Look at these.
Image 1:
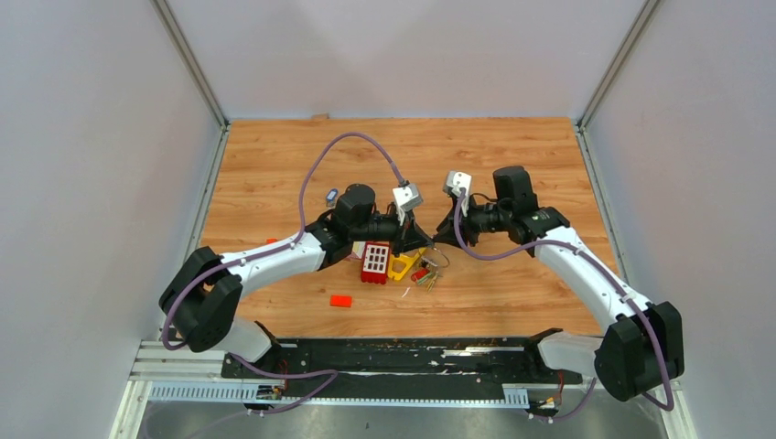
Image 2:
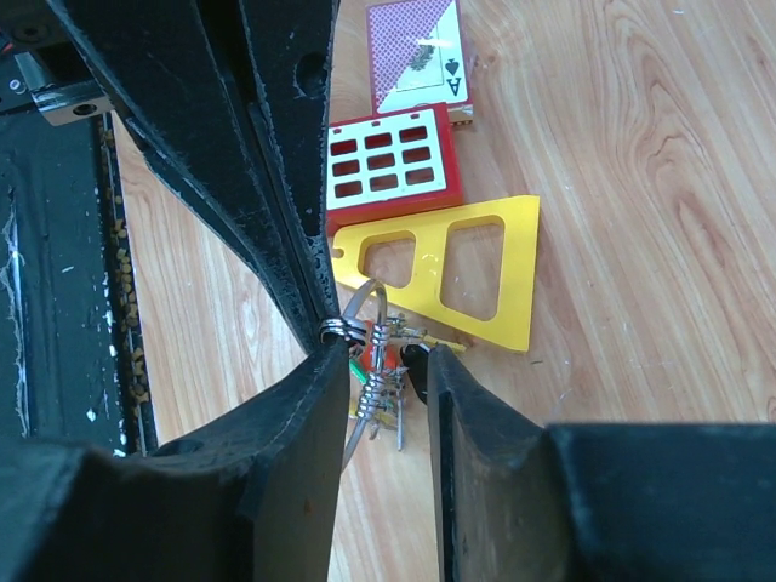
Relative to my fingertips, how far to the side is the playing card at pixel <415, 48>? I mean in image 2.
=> 1.0 cm to the right
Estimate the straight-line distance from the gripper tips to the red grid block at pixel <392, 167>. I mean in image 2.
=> 18.8 cm
